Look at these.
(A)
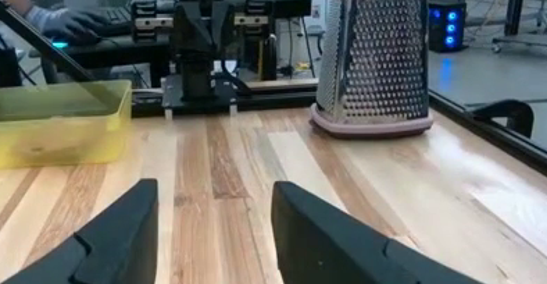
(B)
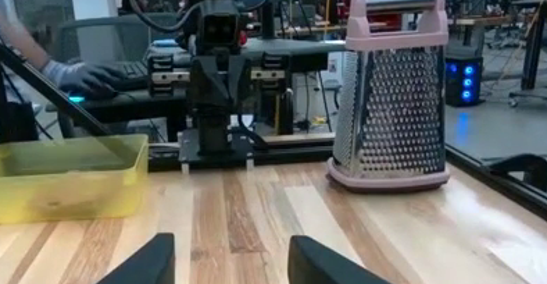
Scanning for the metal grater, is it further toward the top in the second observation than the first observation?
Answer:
no
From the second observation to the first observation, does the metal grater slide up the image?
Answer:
yes
